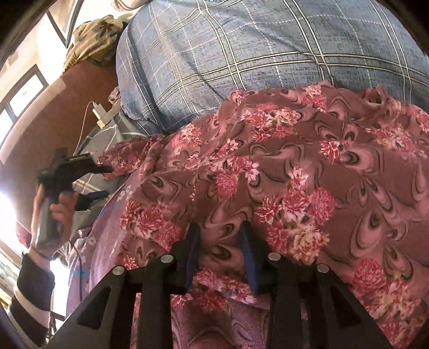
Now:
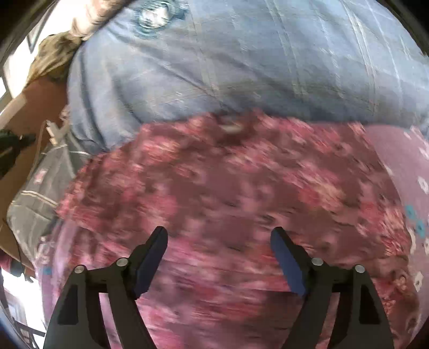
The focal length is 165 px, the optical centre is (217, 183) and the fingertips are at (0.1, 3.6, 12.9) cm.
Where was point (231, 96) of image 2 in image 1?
[340, 68]
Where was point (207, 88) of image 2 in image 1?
[311, 53]
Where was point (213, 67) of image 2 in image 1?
[315, 31]
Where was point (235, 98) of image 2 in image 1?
[344, 70]
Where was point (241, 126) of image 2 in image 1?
[374, 102]
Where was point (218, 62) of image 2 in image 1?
[319, 27]
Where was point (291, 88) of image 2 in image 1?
[399, 69]
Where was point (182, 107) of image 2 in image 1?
[279, 75]
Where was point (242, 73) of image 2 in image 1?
[349, 43]
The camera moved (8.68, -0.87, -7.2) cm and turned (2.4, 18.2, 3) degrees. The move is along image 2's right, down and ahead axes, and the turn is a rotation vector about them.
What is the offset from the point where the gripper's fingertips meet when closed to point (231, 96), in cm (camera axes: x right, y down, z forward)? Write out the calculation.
Match in image 1: (340, 68)
Lens distortion: too large to triangulate
Estimated depth: about 26.2 cm
Right of the camera: about 2.5 cm
Down from the camera: about -15.2 cm
From the fingertips = (right, down, depth) - fingertips = (2.5, -15.2, 26.2) - (0.1, 3.6, 12.9) = (2.4, -18.8, 13.3) cm
Between the fingers? no
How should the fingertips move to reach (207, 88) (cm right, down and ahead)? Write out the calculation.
Match in image 1: (311, 53)
Lens distortion: too large to triangulate
Estimated depth: about 26.4 cm
Right of the camera: about -1.7 cm
Down from the camera: about -17.2 cm
From the fingertips = (right, down, depth) - fingertips = (-1.7, -17.2, 26.4) - (0.1, 3.6, 12.9) = (-1.8, -20.8, 13.5) cm
Between the fingers? no
